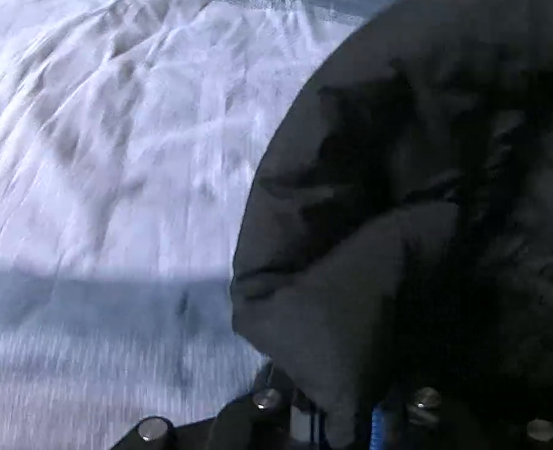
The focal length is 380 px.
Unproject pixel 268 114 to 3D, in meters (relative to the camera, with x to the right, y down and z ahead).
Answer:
(-0.009, -0.089, 0.298)

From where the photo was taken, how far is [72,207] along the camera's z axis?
215 mm

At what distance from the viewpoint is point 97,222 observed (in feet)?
0.71

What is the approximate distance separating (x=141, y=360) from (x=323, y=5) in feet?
1.40

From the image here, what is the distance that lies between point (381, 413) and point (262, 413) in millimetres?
28

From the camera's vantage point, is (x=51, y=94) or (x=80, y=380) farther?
(x=51, y=94)

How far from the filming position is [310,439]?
0.07 meters

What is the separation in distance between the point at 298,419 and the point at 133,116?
0.25 m

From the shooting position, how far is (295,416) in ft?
0.26

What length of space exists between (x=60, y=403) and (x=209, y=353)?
9.5 centimetres

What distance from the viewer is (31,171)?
0.22 metres

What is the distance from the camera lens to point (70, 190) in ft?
0.72

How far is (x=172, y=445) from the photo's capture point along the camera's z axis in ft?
0.24

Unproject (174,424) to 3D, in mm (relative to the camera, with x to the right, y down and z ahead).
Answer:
(-60, 106, 179)

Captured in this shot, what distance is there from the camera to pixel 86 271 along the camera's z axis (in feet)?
0.67

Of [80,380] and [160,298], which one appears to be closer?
[80,380]

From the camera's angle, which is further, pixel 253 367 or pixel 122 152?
pixel 122 152

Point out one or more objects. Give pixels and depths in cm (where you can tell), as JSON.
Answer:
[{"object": "bed", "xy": [47, 110], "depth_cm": 24.1}, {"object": "coat", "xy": [474, 196]}]
